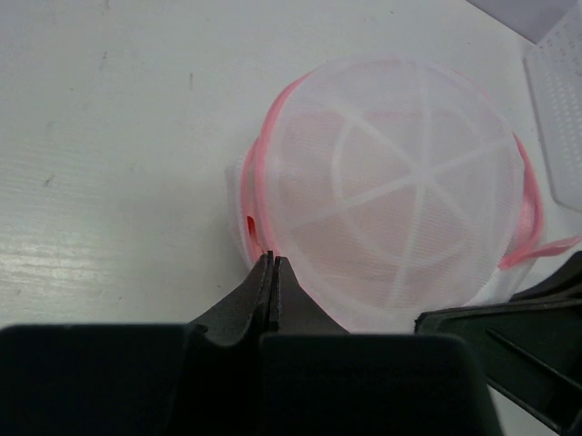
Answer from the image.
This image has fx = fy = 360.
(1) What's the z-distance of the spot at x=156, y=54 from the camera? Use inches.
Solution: roughly 11.2 inches
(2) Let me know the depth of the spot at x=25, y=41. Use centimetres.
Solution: roughly 24.1 centimetres
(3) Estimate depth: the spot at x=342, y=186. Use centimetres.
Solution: roughly 17.2 centimetres
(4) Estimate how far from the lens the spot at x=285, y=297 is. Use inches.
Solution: roughly 3.8 inches
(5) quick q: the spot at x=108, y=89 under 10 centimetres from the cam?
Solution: no
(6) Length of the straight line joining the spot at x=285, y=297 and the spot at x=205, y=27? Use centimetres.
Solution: roughly 29.8 centimetres
